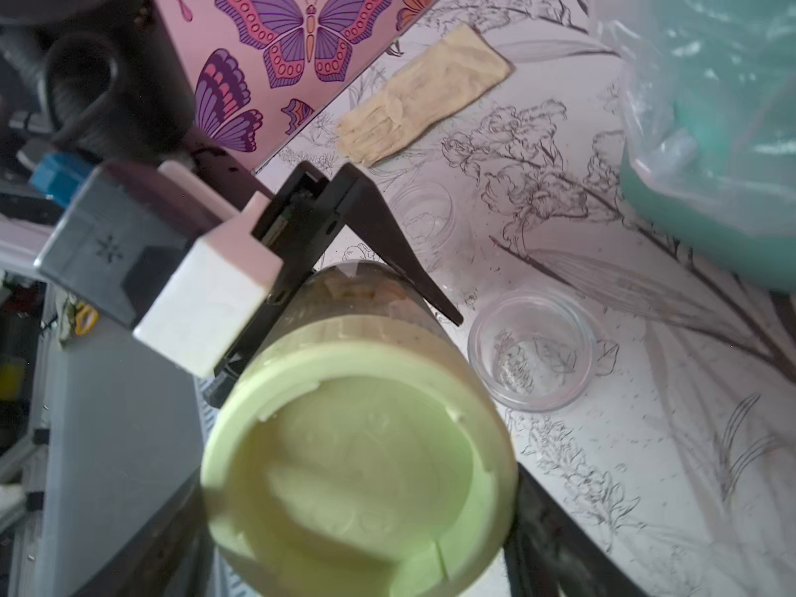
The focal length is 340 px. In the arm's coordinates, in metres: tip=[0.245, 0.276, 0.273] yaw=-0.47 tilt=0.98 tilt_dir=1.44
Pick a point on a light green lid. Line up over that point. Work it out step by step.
Light green lid: at (337, 415)
Going straight down, the gripper lands at: (359, 484)
Offset right in the image ≈ 0.008 m (measured in the arm's xy plane; from this camera angle, the point appears left of the landing spot)
Offset up in the image ≈ 0.014 m
Image right, in the arm's axes = (cos(yaw), sin(yaw)) = (cos(-0.47), sin(-0.47)) = (0.892, -0.453)
Image up, in the arm's axes = (-sin(yaw), cos(yaw)) = (0.453, 0.892)
Move = offset right × image right + offset up × image up = 0.008 × (0.892, -0.453) + 0.014 × (0.453, 0.892) = (0.013, 0.009) m
Goal = tip + move = (0.245, 0.276) + (0.013, 0.009) = (0.258, 0.285) m
Length of the move = √(0.013² + 0.009²) = 0.016 m
Lined up before the move (within 0.02 m)? 0.016 < 0.02, so yes
